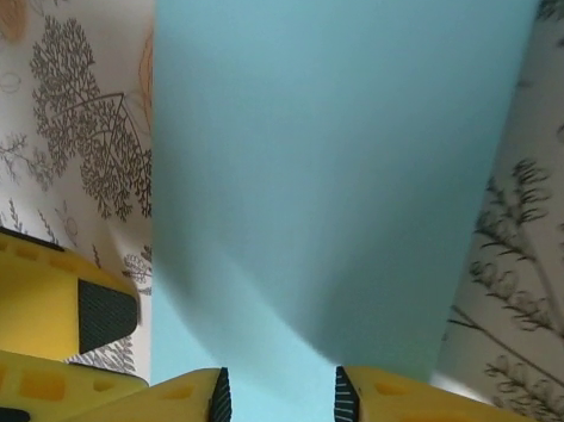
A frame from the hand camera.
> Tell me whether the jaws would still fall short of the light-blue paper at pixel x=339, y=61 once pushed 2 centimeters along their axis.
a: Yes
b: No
a
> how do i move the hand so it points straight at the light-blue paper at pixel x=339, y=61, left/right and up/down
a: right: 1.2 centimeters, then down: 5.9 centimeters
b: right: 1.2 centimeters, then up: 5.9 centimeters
b
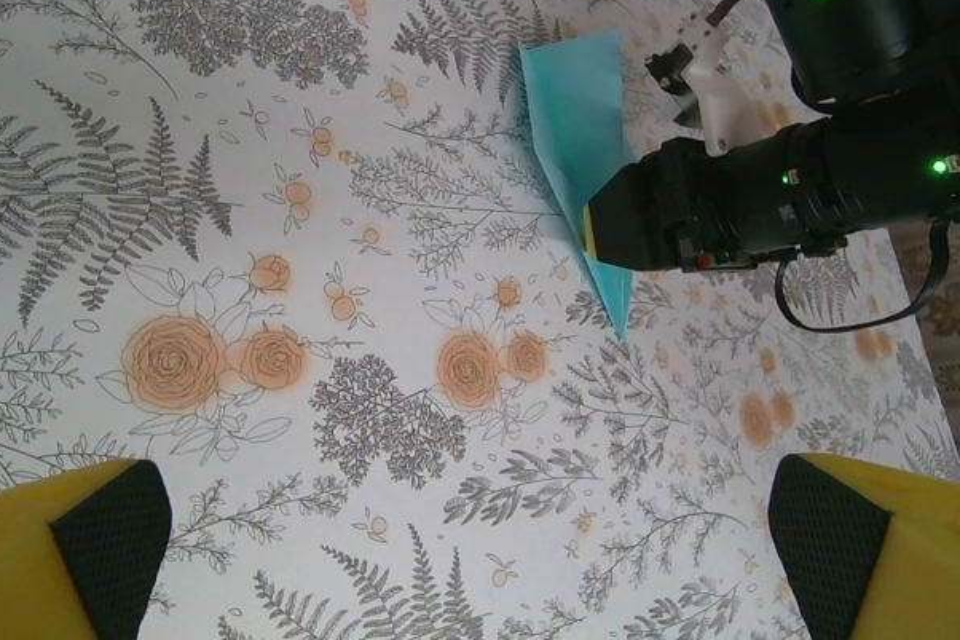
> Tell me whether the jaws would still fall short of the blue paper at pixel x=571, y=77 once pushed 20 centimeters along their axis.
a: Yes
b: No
a
